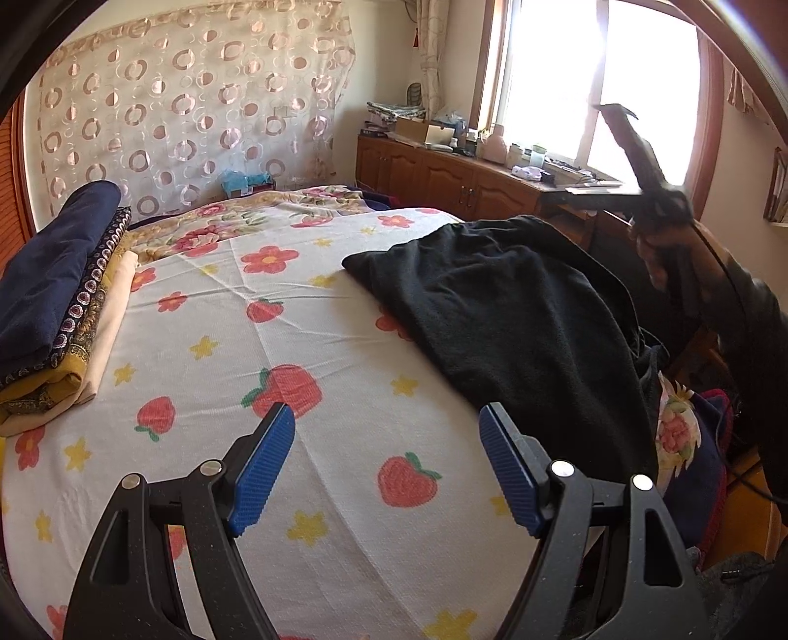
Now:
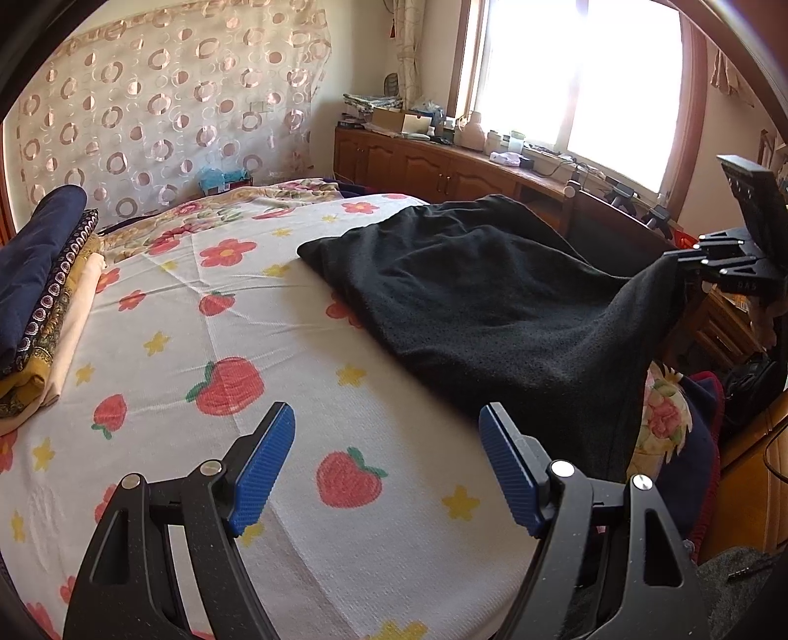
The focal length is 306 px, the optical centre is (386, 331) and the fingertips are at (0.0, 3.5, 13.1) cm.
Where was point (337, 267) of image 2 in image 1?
[386, 282]
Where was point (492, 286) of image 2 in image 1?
[528, 306]
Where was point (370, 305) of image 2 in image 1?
[419, 321]
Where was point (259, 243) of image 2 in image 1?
[301, 252]
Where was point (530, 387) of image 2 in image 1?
[561, 402]
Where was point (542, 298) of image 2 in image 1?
[572, 318]
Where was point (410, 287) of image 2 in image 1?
[454, 304]
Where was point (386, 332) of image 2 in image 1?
[434, 347]
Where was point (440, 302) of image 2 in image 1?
[481, 319]
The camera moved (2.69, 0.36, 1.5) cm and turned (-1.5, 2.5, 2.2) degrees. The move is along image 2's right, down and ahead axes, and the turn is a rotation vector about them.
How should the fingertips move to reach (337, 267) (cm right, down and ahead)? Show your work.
Match in image 1: (386, 282)
Lens distortion: small
Corrected for the turn = (386, 282) rotated by (1.5, -2.5, -2.2) degrees = (371, 274)
Shift in x = 371 − 337 = 34 px
Pixels from centre = 371 − 386 = -15 px
Depth = (focal length × move right − pixels from centre × move ahead) ÷ shift = (306 × 2.69 − (-15) × 1.5) ÷ 34 = (823.14 − (-22.5)) ÷ 34 = 845.64 ÷ 34 = 24.9 cm
Right of the camera = (x − centre x) × depth ÷ focal length = (337 − 386) × 24.9 ÷ 306 = -4.0 cm
Down from the camera = (y − centre y) × depth ÷ focal length = (267 − 331) × 24.9 ÷ 306 = -5.2 cm
Offset = (right, down, depth) − fingertips = (-4.0, -5.2, 24.9) − (0.0, 3.5, 13.1) = (-4.0, -8.7, 11.8) cm
Is that point where the fingertips would close? no
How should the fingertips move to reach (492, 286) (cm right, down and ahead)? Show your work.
Match in image 1: (528, 306)
Lens distortion: too large to triangulate
Estimated depth ≈ 24.2 cm
Right of the camera ≈ 8.9 cm
Down from the camera ≈ -3.8 cm
Offset = (right, down, depth) − fingertips = (8.9, -3.8, 24.2) − (0.0, 3.5, 13.1) = (8.9, -7.3, 11.1) cm
Is that point where the fingertips would close? no
